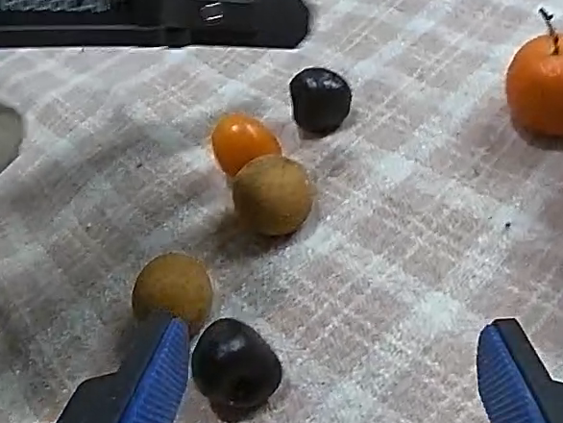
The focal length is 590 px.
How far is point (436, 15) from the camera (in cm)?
27.2
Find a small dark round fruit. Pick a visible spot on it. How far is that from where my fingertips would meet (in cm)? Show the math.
Where the fingertips would meet: at (331, 342), depth ~ 12.9 cm
Small dark round fruit: at (320, 96), depth ~ 22.4 cm
Ahead = object depth - fingertip depth = 22.4 - 12.9 = 9.5 cm
Right of the fingertips ~ -0.3 cm
Down from the fingertips ~ -6.8 cm
Distance = sqrt(ahead**2 + right**2 + down**2) = sqrt(9.5**2 + (-0.3)**2 + (-6.8)**2) = 11.7 cm
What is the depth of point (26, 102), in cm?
30.9
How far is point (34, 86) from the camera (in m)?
0.320
